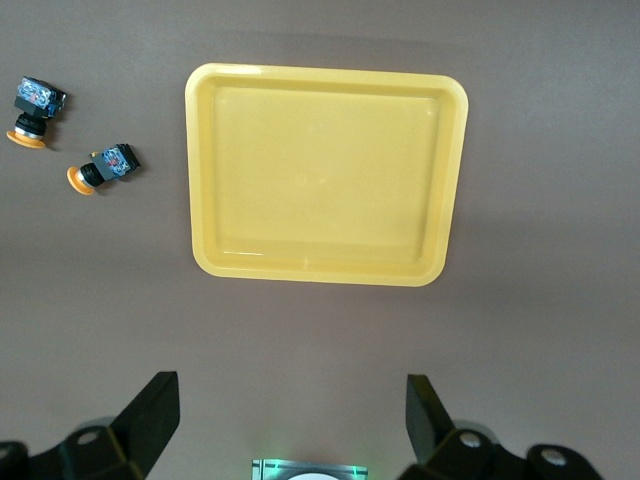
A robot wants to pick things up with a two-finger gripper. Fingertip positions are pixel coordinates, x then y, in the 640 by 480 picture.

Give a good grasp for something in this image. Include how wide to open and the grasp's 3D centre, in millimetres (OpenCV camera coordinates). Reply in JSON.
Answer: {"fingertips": [[94, 145], [119, 186]], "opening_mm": 58, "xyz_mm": [-279, -98, 498]}

